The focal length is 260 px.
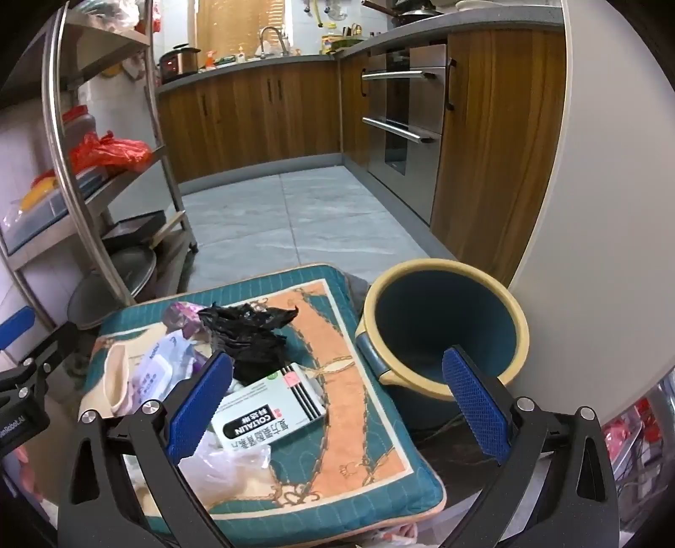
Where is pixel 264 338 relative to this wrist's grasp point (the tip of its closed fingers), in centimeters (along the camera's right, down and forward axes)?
(-8.7, 3.4, 16.2)

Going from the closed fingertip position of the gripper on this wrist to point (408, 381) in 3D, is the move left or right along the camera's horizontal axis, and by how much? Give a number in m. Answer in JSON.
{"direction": "right", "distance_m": 0.079}

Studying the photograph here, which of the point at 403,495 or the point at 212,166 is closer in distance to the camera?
the point at 403,495

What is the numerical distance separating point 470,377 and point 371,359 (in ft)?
0.80

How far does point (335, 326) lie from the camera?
0.38 metres

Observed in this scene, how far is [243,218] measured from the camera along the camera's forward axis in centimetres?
114.9

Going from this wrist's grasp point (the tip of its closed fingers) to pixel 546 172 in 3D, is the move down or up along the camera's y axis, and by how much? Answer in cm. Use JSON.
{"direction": "up", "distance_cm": 23.5}

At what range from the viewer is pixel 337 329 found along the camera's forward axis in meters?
0.37

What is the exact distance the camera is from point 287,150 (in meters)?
1.51

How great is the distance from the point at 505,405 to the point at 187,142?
1.80 metres

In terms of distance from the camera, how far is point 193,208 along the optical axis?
1.31 meters

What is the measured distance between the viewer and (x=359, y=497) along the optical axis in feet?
0.65

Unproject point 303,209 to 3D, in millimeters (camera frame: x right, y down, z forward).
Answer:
(-164, -323, 1178)

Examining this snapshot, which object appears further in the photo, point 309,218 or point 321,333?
point 309,218

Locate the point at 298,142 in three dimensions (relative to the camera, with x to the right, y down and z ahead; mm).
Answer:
(-255, -873, 1491)

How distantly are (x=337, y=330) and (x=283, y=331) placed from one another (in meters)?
0.08

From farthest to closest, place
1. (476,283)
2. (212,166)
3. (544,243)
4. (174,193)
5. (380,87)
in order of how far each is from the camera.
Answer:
(212,166)
(380,87)
(174,193)
(476,283)
(544,243)

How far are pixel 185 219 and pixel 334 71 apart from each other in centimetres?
124.0

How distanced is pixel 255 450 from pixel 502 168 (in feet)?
2.15

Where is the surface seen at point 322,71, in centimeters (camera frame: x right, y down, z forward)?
(-9.3, -126.0, 120.6)

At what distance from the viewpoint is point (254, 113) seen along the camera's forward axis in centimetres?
128.3

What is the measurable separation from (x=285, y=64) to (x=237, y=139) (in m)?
0.56

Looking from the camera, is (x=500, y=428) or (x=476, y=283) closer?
(x=500, y=428)

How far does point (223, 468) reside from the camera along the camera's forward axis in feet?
0.72

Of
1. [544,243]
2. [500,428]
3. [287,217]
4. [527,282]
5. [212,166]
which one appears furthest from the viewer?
[212,166]

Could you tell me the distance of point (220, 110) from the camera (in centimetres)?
120.2

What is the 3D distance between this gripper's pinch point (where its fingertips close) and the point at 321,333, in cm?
24.5
